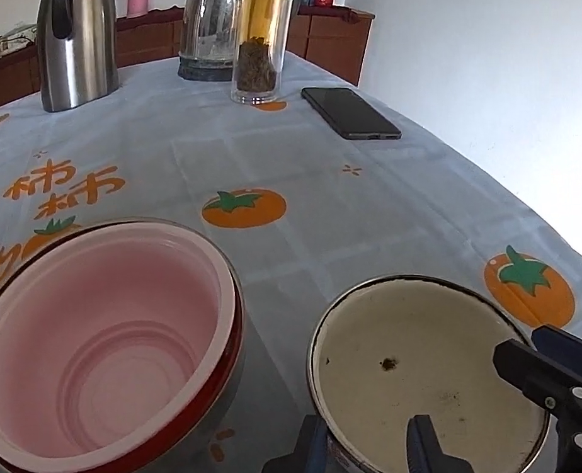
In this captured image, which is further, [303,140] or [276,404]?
[303,140]

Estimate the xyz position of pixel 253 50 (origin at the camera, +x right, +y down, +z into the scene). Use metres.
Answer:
(-0.055, -0.235, 0.447)

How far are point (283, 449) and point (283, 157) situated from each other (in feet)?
0.89

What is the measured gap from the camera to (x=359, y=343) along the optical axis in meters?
0.17

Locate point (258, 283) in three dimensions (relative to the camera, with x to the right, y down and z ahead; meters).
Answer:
(-0.020, 0.028, 0.232)

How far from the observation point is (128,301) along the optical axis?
0.568 ft

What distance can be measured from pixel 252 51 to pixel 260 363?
397 millimetres

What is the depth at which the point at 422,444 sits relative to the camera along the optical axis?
0.09 metres

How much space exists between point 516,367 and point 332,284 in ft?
0.41

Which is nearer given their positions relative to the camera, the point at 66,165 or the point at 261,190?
the point at 261,190

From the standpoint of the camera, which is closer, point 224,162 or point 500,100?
point 224,162

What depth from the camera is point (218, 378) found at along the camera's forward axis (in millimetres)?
111

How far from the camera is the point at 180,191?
0.31m

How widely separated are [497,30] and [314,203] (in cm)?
165.1

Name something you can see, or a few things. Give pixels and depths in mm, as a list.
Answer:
- pink bowl (108, 347): 172 mm
- enamel bowl (426, 378): 166 mm

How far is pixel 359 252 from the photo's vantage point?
26.0 cm

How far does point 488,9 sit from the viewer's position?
1393 mm

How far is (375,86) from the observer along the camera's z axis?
7.710 feet
